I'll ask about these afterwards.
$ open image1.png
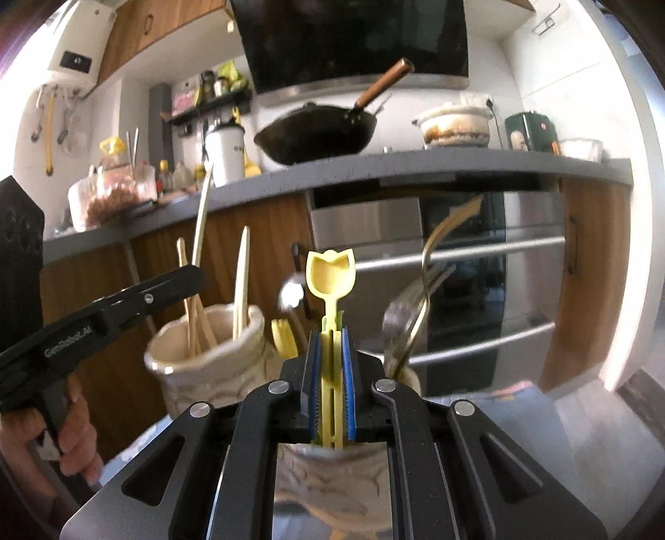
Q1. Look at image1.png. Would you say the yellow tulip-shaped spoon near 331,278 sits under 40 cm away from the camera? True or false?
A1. True

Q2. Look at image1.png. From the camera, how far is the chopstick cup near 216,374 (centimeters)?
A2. The depth is 11.1 cm.

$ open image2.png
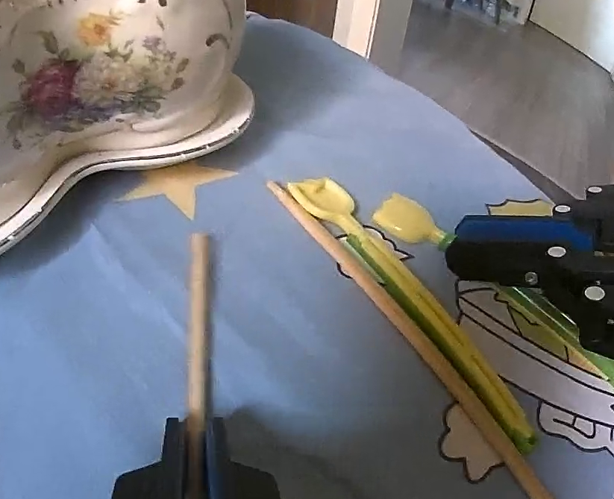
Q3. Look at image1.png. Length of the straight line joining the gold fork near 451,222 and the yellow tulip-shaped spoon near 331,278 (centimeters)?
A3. They're about 7.5 cm apart.

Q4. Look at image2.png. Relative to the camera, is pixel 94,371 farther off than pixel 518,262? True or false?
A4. False

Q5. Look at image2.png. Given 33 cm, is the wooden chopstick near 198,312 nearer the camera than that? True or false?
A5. True

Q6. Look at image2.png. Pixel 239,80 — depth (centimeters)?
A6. Close to 21.6 cm.

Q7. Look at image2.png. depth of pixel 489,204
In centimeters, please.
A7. 22.3 cm.

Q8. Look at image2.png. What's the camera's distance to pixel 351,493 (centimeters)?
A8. Somewhere near 11.6 cm.

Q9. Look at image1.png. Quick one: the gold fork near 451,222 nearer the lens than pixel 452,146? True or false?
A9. True

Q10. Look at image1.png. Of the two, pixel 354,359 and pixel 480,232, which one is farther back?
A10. I'd go with pixel 480,232.

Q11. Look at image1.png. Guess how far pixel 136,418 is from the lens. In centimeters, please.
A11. 41.5 cm or so.

